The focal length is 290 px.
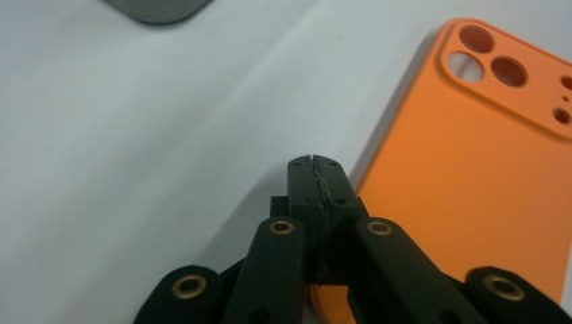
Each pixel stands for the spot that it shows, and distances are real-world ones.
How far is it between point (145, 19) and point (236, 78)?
53mm

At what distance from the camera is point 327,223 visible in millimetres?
75

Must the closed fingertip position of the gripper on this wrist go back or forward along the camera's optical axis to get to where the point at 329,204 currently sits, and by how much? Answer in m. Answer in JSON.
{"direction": "back", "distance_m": 0.038}

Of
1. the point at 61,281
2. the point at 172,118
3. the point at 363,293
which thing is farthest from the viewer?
the point at 172,118

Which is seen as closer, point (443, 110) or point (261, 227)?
point (261, 227)

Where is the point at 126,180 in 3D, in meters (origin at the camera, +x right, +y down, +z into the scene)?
(-0.061, 0.007, 0.111)

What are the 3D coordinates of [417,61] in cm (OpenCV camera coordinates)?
(6.5, -5.0, 14.4)

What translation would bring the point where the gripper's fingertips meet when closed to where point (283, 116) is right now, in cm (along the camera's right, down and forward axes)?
(-1.1, -2.7, 1.3)

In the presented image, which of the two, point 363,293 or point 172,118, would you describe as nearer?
point 363,293

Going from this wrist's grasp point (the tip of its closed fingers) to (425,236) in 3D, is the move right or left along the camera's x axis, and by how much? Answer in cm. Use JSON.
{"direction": "right", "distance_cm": 3.5}

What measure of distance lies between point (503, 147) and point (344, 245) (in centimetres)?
7.6

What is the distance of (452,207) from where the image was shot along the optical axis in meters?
0.097

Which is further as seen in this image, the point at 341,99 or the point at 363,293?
the point at 341,99

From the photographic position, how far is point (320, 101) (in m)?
0.131

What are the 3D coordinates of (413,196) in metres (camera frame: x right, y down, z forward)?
(0.042, 0.011, 0.097)

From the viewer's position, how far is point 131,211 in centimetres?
10.8

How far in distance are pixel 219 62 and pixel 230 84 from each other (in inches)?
0.50

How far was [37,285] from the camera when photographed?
9.7cm

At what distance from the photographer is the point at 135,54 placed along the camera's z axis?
0.131 metres

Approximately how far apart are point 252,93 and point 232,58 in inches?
0.83

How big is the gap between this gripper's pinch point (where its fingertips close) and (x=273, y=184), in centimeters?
1.5

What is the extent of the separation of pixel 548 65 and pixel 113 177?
0.644ft

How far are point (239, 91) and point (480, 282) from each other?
0.108 metres

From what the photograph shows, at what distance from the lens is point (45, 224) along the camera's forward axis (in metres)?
0.103

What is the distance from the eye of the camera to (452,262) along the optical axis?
3.59 inches

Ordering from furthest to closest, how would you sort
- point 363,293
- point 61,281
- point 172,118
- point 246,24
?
point 246,24, point 172,118, point 61,281, point 363,293

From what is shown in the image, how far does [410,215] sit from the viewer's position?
95 millimetres
